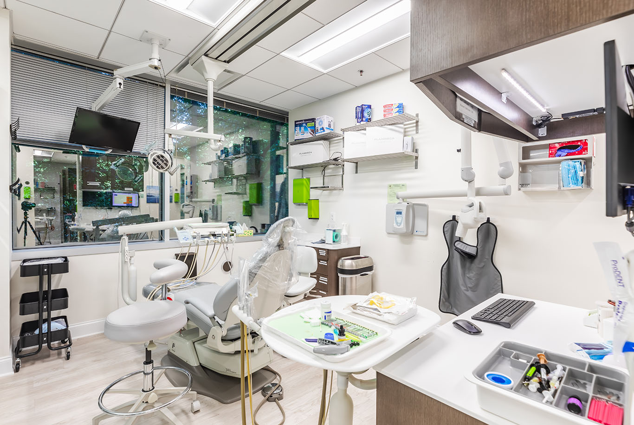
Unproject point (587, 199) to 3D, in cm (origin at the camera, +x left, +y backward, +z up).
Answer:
(-197, -231, 9)

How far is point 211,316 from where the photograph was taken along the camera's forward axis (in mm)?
2062

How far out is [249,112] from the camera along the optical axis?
4.52 m

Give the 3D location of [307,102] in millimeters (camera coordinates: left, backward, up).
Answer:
(126, -4398, 1534)

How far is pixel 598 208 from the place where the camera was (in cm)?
226

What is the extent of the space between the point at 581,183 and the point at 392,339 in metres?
2.08

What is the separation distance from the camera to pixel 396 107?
11.0ft

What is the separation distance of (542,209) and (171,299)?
3.01m

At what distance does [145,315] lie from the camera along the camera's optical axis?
5.54 feet

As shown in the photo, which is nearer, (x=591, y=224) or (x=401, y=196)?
(x=591, y=224)

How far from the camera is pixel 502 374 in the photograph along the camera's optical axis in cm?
94

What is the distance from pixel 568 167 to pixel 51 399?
3879mm

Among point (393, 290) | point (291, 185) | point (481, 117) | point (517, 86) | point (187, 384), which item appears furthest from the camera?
point (291, 185)

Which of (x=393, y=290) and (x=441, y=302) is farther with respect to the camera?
(x=393, y=290)

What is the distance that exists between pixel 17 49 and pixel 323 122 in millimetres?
3051

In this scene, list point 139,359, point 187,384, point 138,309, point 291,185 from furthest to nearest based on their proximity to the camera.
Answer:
point 291,185 → point 139,359 → point 187,384 → point 138,309

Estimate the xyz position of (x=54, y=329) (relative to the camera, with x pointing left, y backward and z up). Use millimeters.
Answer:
(2233, -2693, -995)

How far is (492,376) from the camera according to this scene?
0.84 m

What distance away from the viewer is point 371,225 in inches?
147

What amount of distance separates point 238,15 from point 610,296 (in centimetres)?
343

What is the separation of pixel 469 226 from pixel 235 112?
11.4 ft

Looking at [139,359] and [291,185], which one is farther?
[291,185]

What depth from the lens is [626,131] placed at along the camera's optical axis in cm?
63
